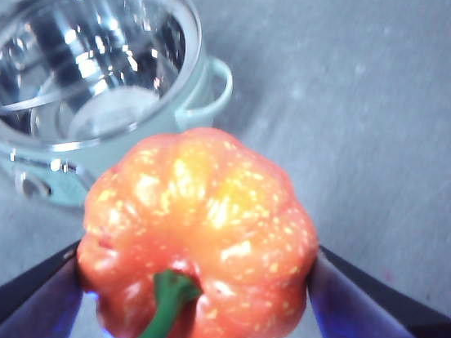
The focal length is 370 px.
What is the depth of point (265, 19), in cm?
56.4
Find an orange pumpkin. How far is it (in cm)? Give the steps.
Pixel: (201, 238)
Endpoints: (94, 184), (299, 319)
Span in the image = sqrt((299 - 94)^2 + (319 - 184)^2) = 245 px
True span ≈ 7.0 cm
Distance from the camera = focal length * true span / span in the image = 370 * 7.0 / 245 = 10.6 cm
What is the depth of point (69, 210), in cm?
43.8
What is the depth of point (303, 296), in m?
0.106
